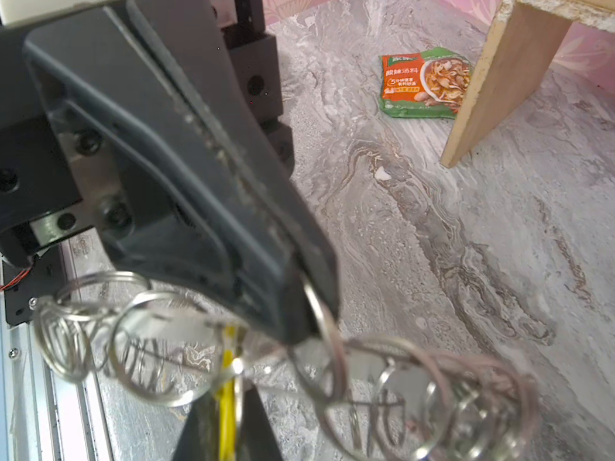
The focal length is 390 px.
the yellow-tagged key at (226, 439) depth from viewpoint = 7.8 centimeters
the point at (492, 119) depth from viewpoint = 53.4 centimeters
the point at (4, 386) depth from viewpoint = 36.6 centimeters
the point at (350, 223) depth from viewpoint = 48.3 centimeters
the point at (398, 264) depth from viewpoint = 45.9 centimeters
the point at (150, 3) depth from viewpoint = 8.1 centimeters
